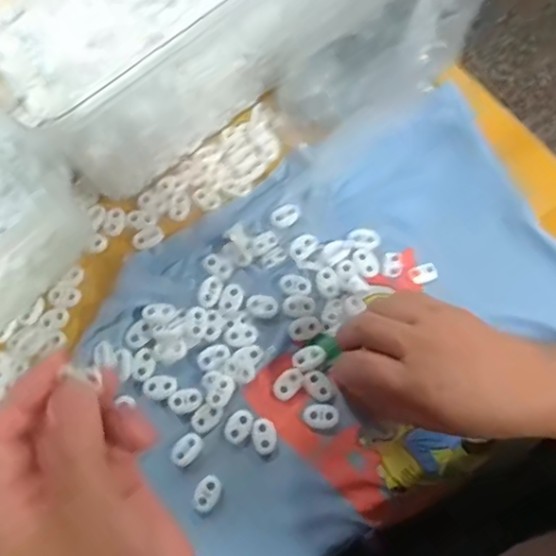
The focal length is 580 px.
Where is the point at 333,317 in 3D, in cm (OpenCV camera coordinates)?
(3.8, 2.7, 40.3)

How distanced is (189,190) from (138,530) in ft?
0.862

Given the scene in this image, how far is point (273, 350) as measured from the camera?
40.0 centimetres

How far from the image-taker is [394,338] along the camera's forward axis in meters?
0.345

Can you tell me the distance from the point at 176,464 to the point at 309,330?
12.5 cm

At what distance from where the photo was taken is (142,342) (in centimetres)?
40.1

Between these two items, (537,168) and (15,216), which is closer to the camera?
(15,216)

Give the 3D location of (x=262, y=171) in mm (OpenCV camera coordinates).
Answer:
(-12, -81, 443)

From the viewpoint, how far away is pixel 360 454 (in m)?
0.381

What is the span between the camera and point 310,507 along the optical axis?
37.9 centimetres

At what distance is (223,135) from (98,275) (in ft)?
0.466

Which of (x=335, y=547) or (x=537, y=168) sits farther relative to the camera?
(x=537, y=168)

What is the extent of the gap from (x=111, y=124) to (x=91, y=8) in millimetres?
125

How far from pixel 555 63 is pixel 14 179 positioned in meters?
1.034

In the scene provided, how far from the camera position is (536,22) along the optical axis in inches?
42.38

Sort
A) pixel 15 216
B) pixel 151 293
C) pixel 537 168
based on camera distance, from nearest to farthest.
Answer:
pixel 15 216 < pixel 151 293 < pixel 537 168

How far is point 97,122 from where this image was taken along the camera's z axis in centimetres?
35.3

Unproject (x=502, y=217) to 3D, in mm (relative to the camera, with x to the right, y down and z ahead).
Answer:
(167, -45, 434)

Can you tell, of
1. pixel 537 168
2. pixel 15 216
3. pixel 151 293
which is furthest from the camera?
pixel 537 168

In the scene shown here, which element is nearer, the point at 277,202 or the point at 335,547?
the point at 335,547

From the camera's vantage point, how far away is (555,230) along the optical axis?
472 mm

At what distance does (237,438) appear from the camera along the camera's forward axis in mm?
383

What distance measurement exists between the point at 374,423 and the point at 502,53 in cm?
92.9
